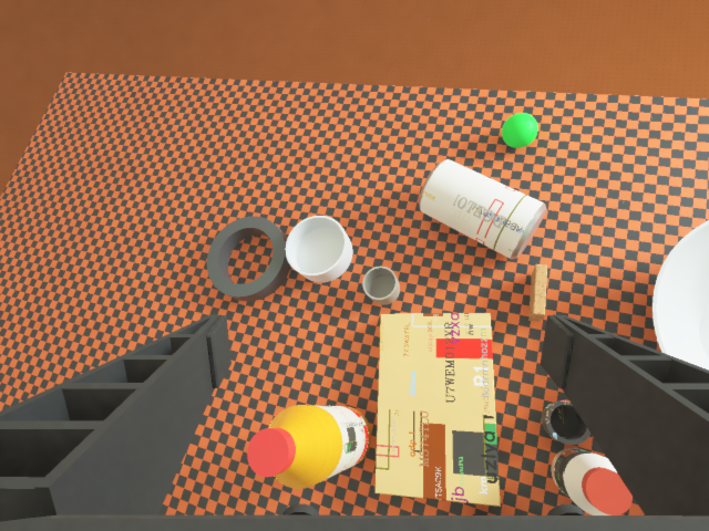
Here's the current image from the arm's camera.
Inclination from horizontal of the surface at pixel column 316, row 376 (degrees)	0
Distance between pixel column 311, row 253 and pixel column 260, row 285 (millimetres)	74
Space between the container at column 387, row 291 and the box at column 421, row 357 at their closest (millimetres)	15
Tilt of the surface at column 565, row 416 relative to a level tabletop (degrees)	1
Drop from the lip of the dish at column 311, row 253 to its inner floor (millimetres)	27
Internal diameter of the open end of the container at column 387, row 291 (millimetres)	35
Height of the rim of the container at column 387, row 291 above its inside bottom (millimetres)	28
